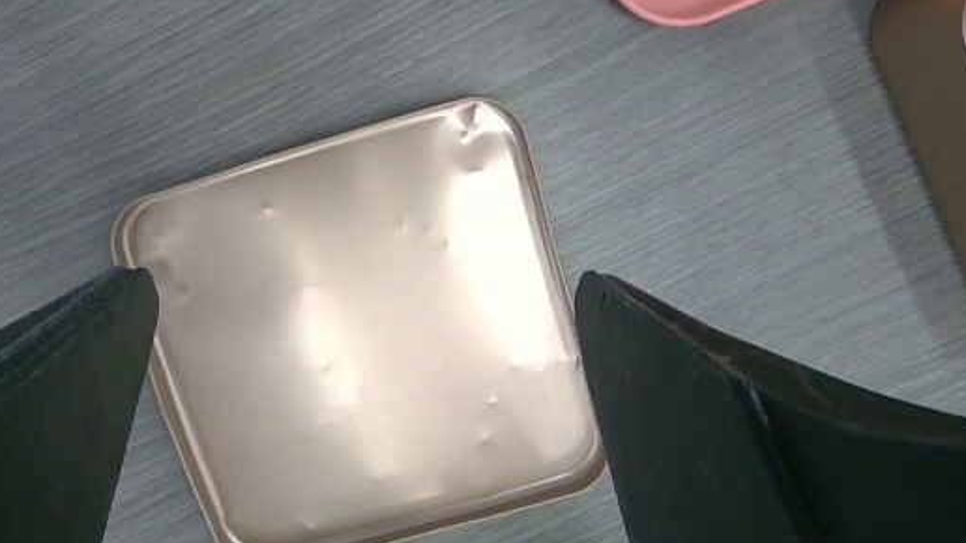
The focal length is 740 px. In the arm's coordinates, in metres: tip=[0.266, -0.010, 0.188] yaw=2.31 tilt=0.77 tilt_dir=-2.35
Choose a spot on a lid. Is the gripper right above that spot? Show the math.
Lid: pixel (367, 377)
Where the gripper would land: (384, 194)
Gap right in the image: about -0.007 m
Gap up in the image: about -0.084 m
Image right, in the arm's axes = (cos(yaw), sin(yaw)) = (cos(2.31), sin(2.31)) = (-0.674, 0.739)
Image up, in the arm's axes = (-sin(yaw), cos(yaw)) = (-0.739, -0.674)
Move = gap right * image right + gap up * image up = -0.007 * (-0.674, 0.739) + (-0.084) * (-0.739, -0.674) = (0.067, 0.051) m
Goal = tip + move = (0.266, -0.010) + (0.067, 0.051) = (0.333, 0.041) m
Distance to move = sqrt(0.067^2 + 0.051^2) = 0.084 m
Lined up (within 0.02 m)? 0.084 >= 0.02, so no
